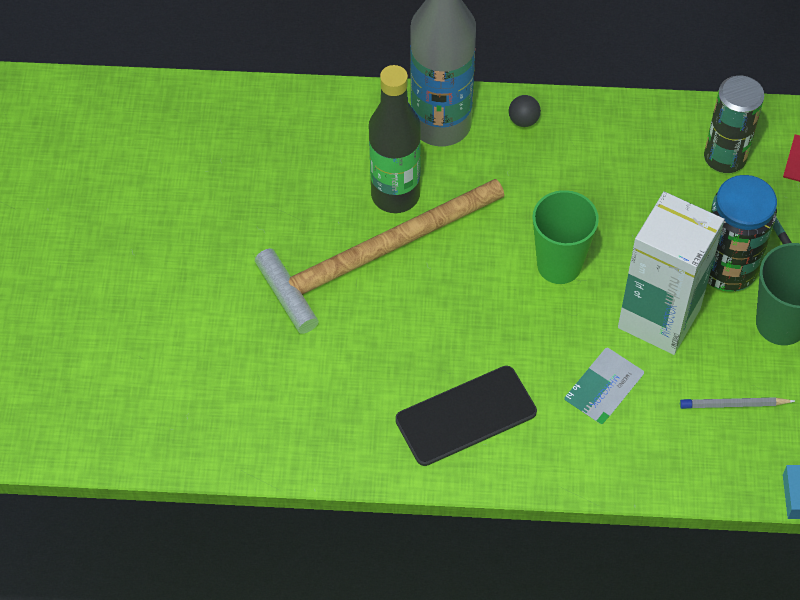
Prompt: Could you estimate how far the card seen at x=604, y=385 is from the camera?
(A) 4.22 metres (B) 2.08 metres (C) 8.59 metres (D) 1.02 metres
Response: B

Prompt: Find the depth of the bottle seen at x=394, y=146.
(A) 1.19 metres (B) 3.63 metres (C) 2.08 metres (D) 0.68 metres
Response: C

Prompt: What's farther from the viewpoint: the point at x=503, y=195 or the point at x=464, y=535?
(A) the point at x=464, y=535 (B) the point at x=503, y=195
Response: A

